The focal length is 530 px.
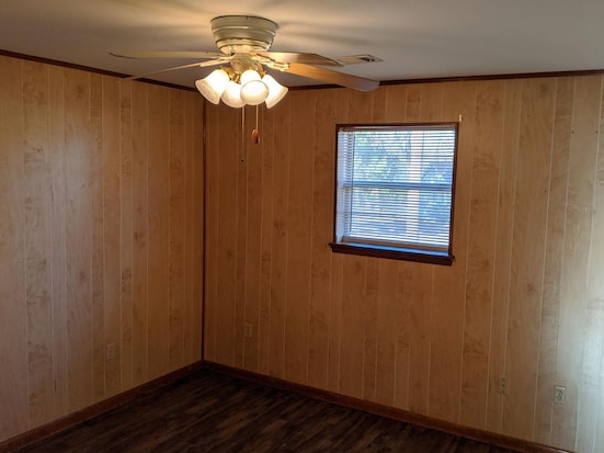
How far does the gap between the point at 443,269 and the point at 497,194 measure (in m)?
0.62

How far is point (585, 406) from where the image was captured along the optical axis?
3.29m

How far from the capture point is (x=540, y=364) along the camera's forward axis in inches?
134

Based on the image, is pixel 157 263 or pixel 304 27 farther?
pixel 157 263

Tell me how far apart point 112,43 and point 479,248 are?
255cm

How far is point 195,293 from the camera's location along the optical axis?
4697 millimetres

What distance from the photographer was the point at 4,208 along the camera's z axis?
10.6 ft

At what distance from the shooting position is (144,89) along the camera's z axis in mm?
4049

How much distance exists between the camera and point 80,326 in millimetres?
3750

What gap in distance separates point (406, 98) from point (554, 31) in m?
1.46

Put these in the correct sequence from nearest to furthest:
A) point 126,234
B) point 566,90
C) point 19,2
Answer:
1. point 19,2
2. point 566,90
3. point 126,234

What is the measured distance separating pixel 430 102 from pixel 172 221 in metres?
2.23

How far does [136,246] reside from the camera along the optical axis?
4.11 metres

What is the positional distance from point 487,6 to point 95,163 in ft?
9.24

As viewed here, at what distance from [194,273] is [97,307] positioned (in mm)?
984

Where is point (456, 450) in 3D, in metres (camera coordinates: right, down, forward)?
(1.01, 1.46, 3.48)

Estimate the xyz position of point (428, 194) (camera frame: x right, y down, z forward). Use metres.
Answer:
(0.88, -0.22, 3.72)

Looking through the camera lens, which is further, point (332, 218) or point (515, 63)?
point (332, 218)

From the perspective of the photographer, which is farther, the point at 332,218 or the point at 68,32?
the point at 332,218

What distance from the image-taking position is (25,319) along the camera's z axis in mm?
3409

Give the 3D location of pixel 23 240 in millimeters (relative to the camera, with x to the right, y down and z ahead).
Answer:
(-1725, 88, 3363)

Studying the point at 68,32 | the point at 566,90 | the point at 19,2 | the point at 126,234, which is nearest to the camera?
the point at 19,2

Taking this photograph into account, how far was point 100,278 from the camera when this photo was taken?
3860 millimetres
